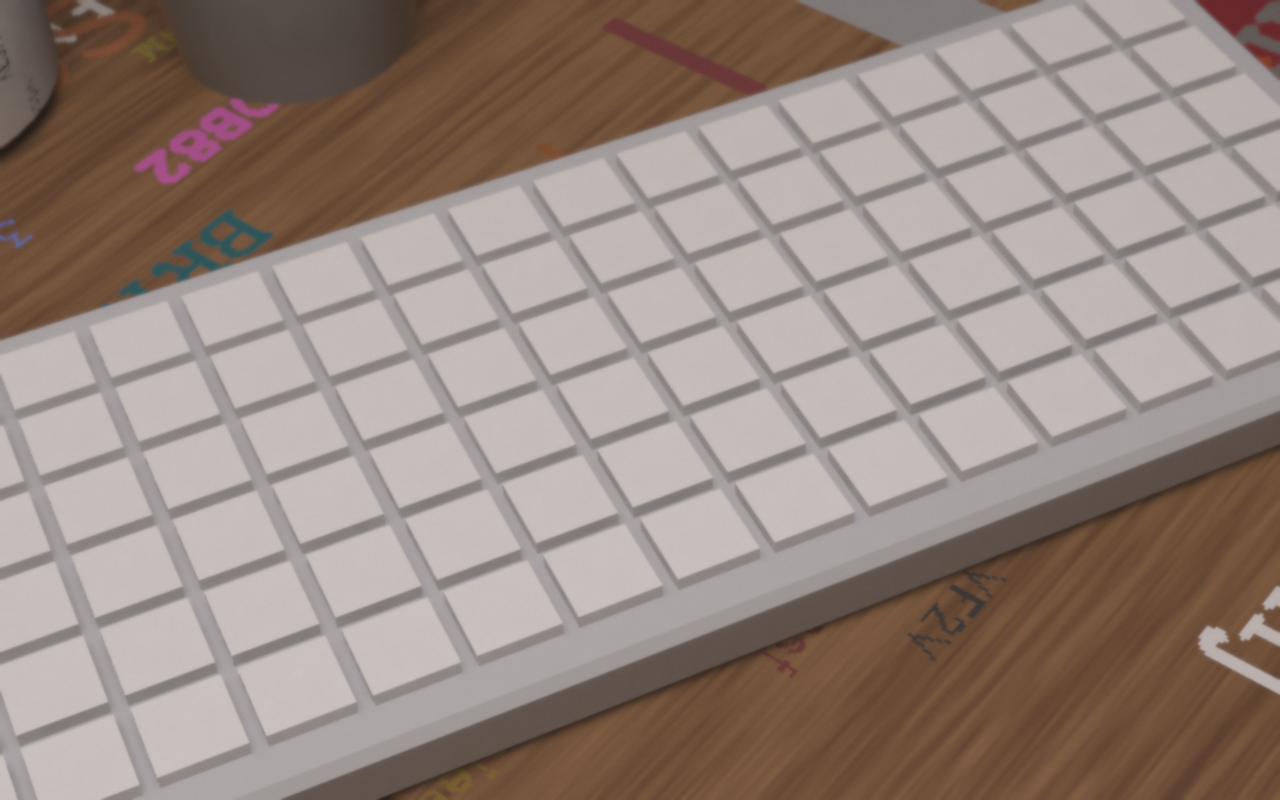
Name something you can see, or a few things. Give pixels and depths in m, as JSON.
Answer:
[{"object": "keyboard", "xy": [633, 410], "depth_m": 0.452}]

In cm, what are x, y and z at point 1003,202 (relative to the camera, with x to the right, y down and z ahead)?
(7.4, -4.0, 48.9)

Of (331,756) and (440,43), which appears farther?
(440,43)

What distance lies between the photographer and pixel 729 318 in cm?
47.2

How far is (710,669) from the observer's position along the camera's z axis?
430mm

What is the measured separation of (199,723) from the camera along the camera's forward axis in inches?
15.96

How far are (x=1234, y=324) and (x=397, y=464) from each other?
0.529 feet

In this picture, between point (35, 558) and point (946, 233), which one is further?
point (946, 233)

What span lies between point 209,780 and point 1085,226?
208 millimetres

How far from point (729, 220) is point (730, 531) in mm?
84

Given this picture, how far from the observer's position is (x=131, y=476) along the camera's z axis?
44.6 centimetres

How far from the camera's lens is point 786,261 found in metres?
0.48

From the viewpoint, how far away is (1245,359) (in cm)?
45.5

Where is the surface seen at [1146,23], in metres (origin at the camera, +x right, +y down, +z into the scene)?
(0.111, -0.082, 0.528)

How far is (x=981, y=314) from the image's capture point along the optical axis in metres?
0.47

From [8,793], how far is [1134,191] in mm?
248

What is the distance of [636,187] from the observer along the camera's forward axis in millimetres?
500

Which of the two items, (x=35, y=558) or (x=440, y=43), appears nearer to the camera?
(x=35, y=558)
